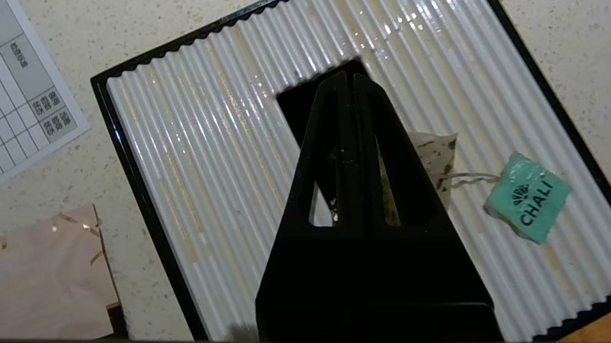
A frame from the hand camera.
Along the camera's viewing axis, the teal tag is 13 centimetres out.
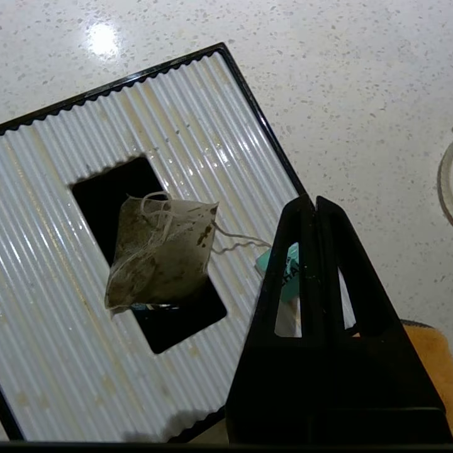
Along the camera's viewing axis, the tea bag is 14 centimetres out.
